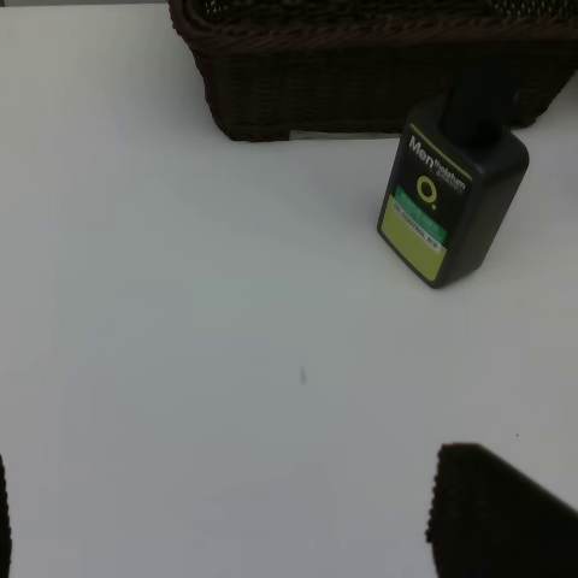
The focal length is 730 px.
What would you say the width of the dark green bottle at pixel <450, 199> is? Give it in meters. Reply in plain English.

Probably around 0.065 m.

